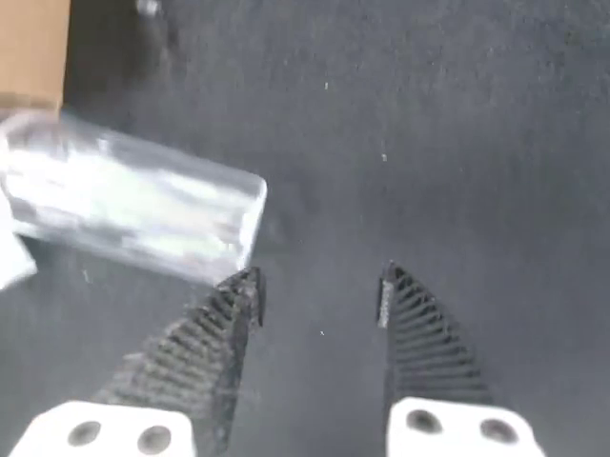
Depth to the surface at <206, 286>, please. Measure in centimeters.
19.1
Give the 3D distance separating the surface at <206, 286> and the surface at <591, 365>. Measure in centimeters.
18.9
Along the viewing direction, how far away is the surface at <205, 44> (centimeters)?
16.8
From the camera, how far is the surface at <352, 232> (centimeters)?
19.0
Is distance camera to the surface at <591, 365> smaller than 40 cm? True or false?
true
